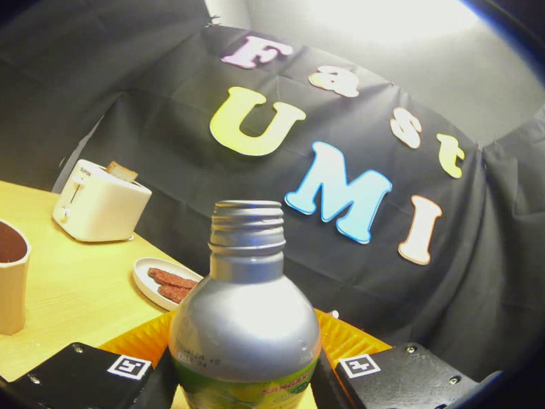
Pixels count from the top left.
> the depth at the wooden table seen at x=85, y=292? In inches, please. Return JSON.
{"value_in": 8.3}
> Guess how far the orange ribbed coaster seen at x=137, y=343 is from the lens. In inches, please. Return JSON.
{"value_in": 2.9}
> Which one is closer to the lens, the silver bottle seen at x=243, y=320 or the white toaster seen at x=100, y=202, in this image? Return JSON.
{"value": "silver bottle"}
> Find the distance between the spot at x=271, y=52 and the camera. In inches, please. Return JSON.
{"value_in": 33.7}
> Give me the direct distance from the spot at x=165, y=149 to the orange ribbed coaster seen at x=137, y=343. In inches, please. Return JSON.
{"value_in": 30.5}
